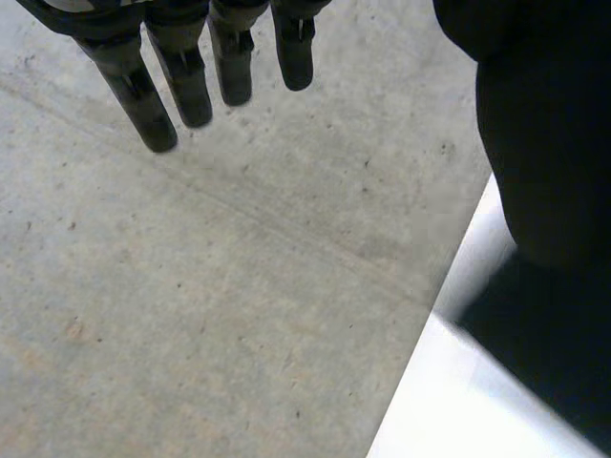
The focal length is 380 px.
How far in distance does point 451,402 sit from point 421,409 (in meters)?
0.061

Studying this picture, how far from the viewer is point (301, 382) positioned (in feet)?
1.593

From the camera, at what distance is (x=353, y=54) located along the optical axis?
56.9 cm

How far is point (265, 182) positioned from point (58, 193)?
0.950 ft

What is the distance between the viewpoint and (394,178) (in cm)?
53.7

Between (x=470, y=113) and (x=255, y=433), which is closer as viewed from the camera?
(x=255, y=433)

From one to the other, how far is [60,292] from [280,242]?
300 mm

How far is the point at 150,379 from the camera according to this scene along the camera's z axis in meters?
0.481

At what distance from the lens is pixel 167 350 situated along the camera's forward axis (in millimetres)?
488

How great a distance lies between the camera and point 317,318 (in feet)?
1.641

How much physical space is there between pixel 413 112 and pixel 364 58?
0.113m

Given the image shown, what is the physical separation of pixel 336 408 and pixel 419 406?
0.128m

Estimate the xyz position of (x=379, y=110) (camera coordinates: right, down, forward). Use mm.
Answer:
(108, -181, 554)

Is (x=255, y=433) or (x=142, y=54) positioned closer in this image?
(x=255, y=433)

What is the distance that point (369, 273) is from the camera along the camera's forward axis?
51.3 cm

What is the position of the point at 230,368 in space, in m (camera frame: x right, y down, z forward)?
(-0.099, 0.178, 0.486)

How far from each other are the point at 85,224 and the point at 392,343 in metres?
0.448

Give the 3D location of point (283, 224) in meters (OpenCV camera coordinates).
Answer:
(-0.032, -0.010, 0.521)

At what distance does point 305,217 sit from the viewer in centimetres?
52.4

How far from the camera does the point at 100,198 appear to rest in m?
0.520

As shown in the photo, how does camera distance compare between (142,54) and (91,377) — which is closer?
(91,377)
